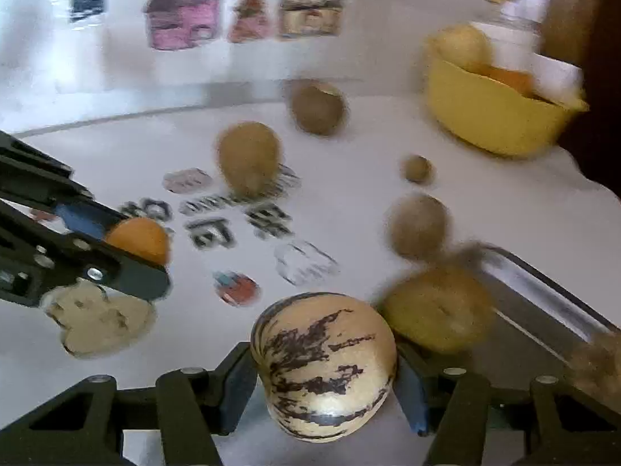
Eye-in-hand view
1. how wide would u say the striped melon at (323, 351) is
0.043 m
